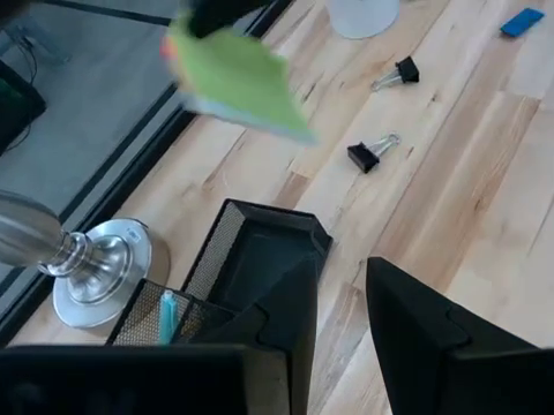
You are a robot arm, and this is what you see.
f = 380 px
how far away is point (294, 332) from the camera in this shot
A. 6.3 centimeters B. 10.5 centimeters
A
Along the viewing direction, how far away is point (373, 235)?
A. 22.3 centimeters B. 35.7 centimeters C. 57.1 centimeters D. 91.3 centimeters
B
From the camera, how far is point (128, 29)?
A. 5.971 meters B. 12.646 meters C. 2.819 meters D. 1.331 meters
C
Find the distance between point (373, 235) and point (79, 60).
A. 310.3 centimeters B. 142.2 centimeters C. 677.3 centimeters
A
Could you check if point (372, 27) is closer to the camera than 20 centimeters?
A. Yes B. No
B
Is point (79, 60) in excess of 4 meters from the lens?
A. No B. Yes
A
